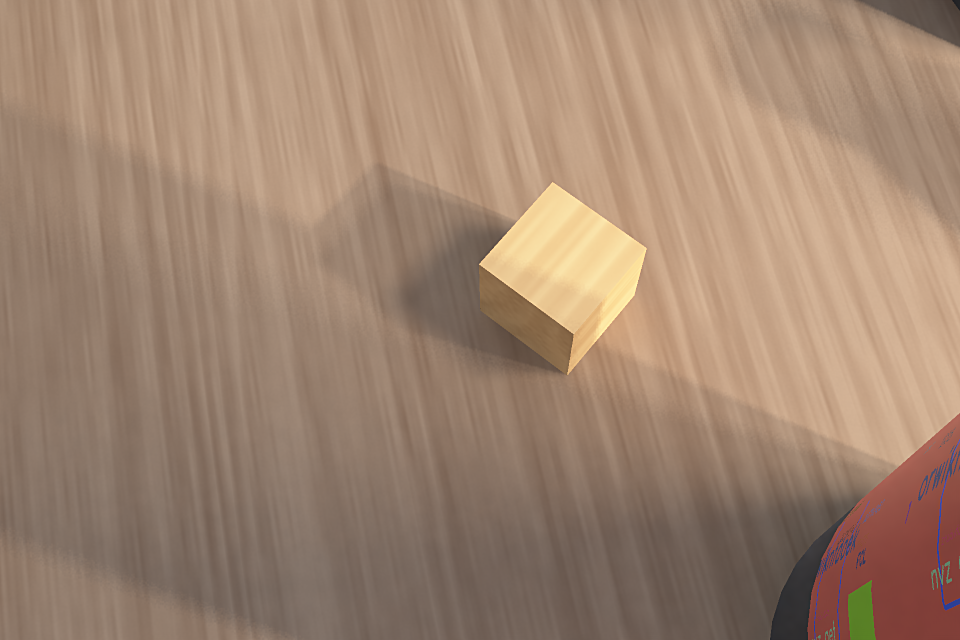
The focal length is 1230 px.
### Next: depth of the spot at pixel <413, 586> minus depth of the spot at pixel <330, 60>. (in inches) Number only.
-2.3

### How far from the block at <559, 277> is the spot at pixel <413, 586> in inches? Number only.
3.3

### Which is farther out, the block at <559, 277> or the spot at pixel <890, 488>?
block at <559, 277>

